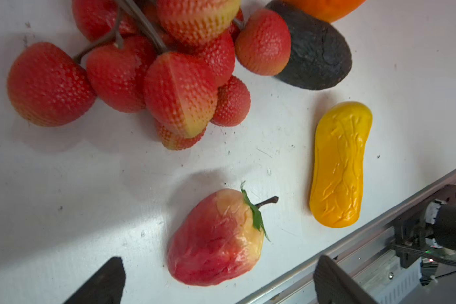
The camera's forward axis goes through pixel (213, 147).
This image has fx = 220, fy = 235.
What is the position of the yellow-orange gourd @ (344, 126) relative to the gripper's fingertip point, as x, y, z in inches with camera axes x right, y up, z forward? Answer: (5.0, 2.7, 4.9)
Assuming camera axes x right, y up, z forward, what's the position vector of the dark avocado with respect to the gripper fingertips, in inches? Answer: (3.4, 4.5, 3.3)
